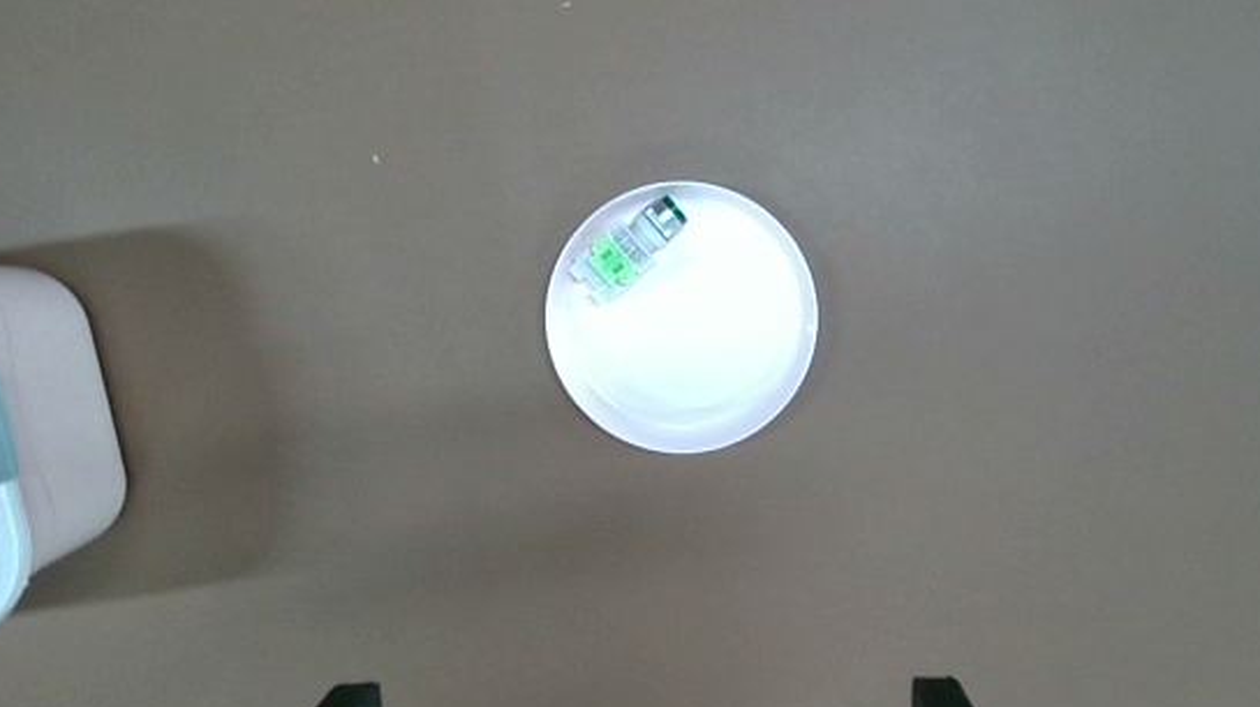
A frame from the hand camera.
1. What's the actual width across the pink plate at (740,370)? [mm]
~185 mm
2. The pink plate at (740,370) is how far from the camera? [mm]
~623 mm
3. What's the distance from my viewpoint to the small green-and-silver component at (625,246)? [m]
~0.591 m
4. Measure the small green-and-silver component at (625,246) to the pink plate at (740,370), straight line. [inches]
~4.6 in
